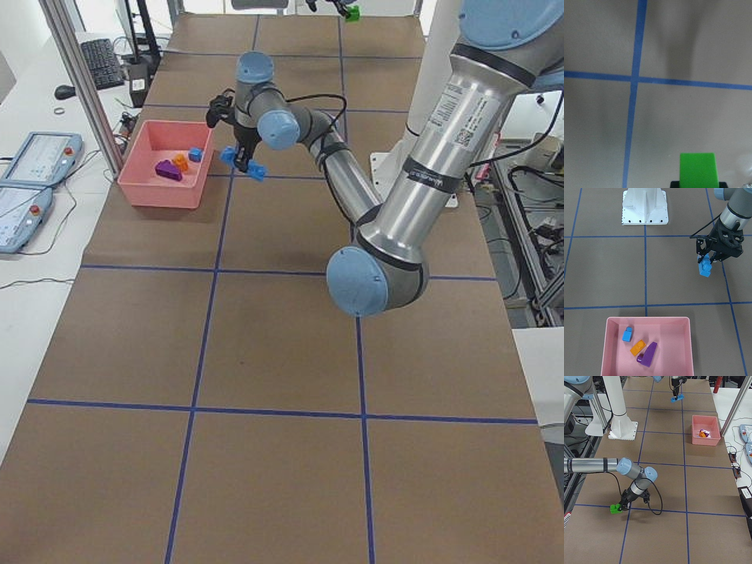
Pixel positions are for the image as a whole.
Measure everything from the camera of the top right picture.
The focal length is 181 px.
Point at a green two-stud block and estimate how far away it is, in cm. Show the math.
Position in the image: (697, 168)
Edges: (680, 170), (716, 170)
Span in the image = 716 - 680 = 36 px
Physical span ≈ 3.1 cm
Depth = focal length * physical span / span in the image = 181 * 3.1 / 36 = 15.6 cm
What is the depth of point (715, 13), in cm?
22.6
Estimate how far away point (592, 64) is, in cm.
23.0
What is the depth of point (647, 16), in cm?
21.0
